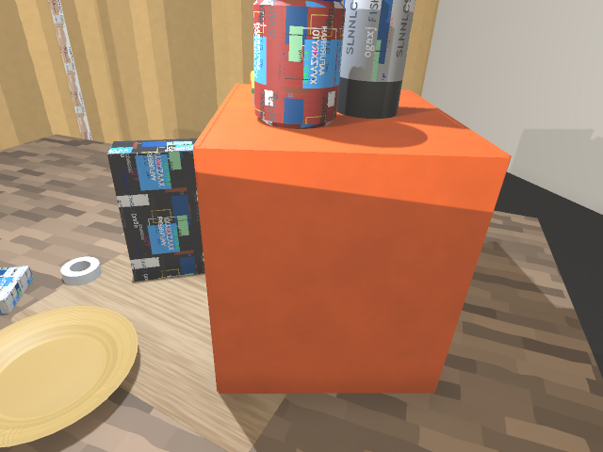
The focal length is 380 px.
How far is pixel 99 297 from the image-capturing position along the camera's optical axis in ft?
2.033

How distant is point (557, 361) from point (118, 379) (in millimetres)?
590

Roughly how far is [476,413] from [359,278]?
9.56 inches

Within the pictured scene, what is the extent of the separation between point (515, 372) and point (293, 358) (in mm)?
314

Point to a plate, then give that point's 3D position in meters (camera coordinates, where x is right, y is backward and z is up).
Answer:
[60,368], at (-0.309, -0.492, -0.183)

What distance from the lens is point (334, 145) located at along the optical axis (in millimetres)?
344

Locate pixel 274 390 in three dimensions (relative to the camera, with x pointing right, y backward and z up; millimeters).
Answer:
(-33, -475, -204)

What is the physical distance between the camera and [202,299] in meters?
0.624

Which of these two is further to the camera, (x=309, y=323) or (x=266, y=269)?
(x=309, y=323)

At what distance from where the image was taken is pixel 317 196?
0.347 meters

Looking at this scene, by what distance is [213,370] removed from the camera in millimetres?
504

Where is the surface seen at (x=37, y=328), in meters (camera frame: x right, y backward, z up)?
(-0.370, -0.537, -0.143)

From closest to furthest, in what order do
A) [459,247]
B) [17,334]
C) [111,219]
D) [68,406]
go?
[459,247] < [68,406] < [17,334] < [111,219]

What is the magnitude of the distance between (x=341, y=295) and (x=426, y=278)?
89 millimetres

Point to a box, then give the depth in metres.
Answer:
(158,206), 0.603 metres

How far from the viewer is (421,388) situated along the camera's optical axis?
48.3 cm

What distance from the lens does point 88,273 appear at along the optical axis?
0.642 meters

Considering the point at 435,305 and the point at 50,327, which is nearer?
the point at 435,305

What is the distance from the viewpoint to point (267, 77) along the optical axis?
367 mm
